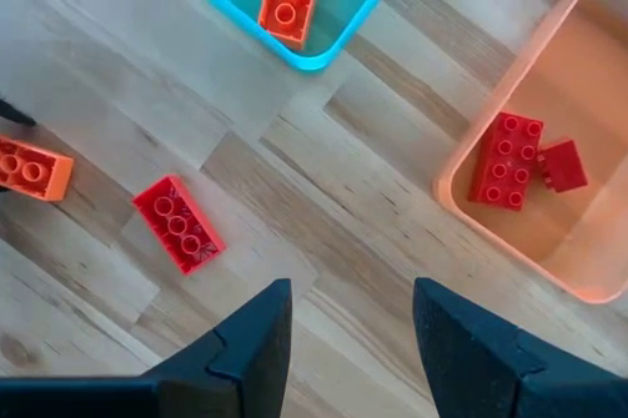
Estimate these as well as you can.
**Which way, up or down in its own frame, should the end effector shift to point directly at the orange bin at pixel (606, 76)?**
up

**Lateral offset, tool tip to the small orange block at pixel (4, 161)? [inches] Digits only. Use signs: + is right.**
-9.0

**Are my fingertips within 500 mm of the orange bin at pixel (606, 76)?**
yes

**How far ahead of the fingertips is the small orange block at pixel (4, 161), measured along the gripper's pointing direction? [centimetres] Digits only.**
17.9

